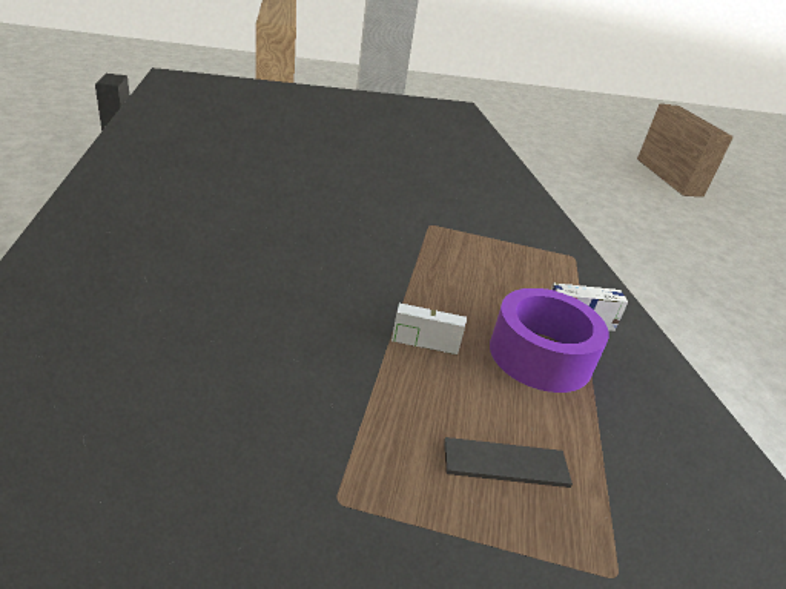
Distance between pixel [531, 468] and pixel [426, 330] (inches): 6.4 inches
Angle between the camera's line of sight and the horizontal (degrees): 34°
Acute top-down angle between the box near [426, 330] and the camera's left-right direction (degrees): 9°
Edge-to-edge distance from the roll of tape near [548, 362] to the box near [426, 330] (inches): 1.3 inches
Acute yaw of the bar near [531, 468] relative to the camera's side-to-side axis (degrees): 1°
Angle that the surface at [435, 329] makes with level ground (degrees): 89°
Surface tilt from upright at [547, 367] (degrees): 0°
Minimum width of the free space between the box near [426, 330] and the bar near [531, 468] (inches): 4.4 inches
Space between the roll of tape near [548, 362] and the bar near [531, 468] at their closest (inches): 3.0 inches
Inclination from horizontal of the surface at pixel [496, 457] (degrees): 0°
